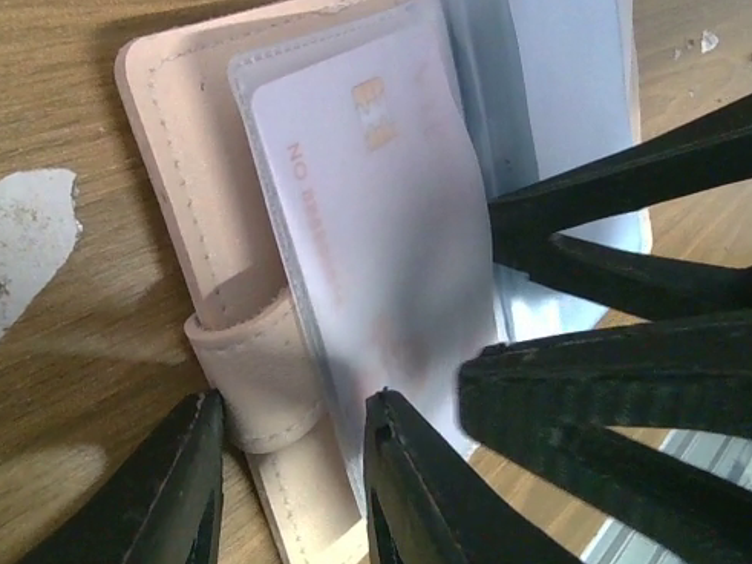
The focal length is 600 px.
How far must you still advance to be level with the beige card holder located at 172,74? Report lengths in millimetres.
13
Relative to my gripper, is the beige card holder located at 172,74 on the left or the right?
left
